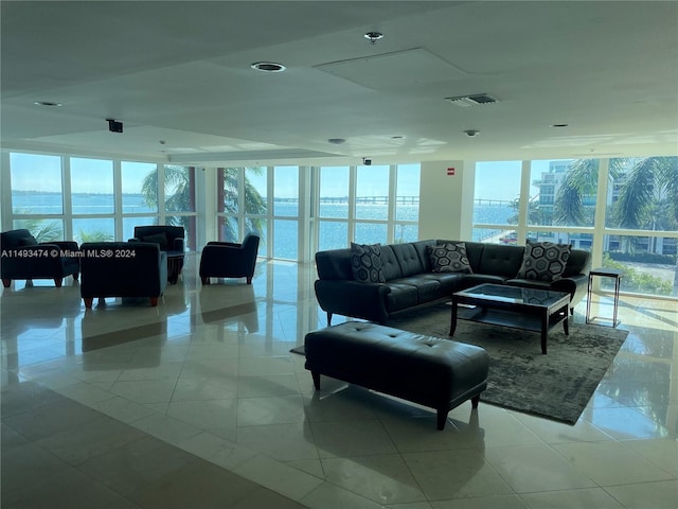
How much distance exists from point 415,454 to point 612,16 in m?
2.37

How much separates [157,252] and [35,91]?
3.02 m

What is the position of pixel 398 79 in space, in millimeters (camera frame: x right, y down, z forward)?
(384, -1125, 3029)

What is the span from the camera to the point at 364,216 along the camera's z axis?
415 inches

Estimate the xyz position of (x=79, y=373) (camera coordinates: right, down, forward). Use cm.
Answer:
(-210, 96, 382)

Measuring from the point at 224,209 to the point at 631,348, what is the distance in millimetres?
10028

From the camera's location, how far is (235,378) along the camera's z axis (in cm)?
381

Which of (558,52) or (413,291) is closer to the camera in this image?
(558,52)

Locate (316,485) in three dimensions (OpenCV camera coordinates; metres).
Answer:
(-0.12, 1.17, 2.39)

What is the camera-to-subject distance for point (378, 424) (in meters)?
3.08

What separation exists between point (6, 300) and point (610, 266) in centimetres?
927

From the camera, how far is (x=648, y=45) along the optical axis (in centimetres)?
231

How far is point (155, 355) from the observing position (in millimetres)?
4316

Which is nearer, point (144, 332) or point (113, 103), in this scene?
point (113, 103)

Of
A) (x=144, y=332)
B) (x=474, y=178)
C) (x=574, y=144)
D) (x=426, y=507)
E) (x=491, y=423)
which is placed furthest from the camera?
(x=474, y=178)

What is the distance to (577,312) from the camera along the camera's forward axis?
6531 millimetres

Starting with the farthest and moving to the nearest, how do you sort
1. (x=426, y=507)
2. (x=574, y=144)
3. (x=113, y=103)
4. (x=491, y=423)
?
(x=574, y=144) > (x=113, y=103) > (x=491, y=423) > (x=426, y=507)

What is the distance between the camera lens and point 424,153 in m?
7.54

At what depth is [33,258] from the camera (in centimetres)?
736

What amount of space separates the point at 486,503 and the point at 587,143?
5079 mm

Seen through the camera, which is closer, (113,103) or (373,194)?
(113,103)

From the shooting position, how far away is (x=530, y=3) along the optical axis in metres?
1.87

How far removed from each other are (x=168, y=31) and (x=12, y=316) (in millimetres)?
5082
